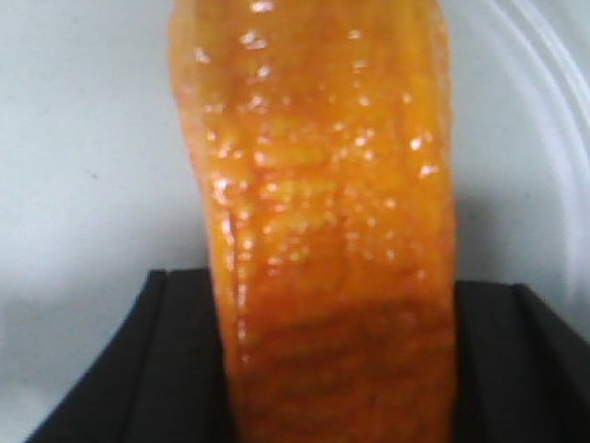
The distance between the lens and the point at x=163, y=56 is 12.8 cm.
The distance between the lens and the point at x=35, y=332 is 13.2 cm.
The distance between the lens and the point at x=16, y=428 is 13.3 cm.
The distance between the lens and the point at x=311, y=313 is 9.2 cm.
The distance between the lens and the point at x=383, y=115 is 9.1 cm.
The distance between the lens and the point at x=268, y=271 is 9.1 cm.
